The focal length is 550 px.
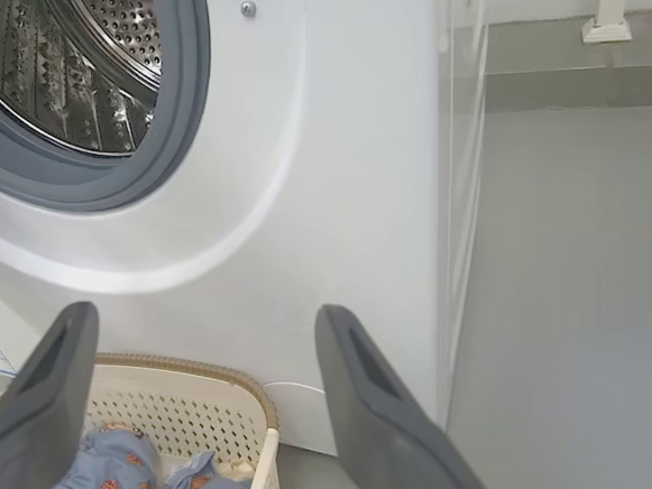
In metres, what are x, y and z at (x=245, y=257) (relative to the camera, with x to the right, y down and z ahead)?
(-0.059, 0.009, 0.399)

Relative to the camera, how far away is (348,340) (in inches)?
3.82

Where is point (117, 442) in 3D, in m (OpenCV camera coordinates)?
(-0.209, 0.202, 0.521)

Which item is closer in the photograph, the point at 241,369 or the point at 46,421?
the point at 46,421

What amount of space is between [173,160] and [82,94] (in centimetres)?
36.9

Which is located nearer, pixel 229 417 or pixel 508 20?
pixel 229 417

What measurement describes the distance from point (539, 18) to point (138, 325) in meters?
1.06

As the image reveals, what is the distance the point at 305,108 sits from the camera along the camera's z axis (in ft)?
1.04

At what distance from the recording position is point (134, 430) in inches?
21.95

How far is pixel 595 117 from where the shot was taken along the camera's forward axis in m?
1.06

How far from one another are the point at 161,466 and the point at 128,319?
0.18 metres

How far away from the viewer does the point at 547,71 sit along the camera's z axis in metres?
1.07

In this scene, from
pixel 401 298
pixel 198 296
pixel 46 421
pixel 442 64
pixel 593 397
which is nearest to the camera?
pixel 46 421

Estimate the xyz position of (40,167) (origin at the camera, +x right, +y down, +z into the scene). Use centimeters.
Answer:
(-25.5, -7.2, 46.0)

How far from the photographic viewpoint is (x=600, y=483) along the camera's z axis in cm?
53.1

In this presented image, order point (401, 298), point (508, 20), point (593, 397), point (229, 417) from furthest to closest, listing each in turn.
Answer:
point (508, 20)
point (593, 397)
point (229, 417)
point (401, 298)

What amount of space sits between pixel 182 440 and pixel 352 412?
20.77 inches

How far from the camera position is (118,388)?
534mm

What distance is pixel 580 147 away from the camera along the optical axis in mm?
987

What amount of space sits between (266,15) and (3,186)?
295 millimetres

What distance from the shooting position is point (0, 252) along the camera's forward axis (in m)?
0.49

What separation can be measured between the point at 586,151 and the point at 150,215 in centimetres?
77.0

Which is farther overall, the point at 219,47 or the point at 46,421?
the point at 219,47
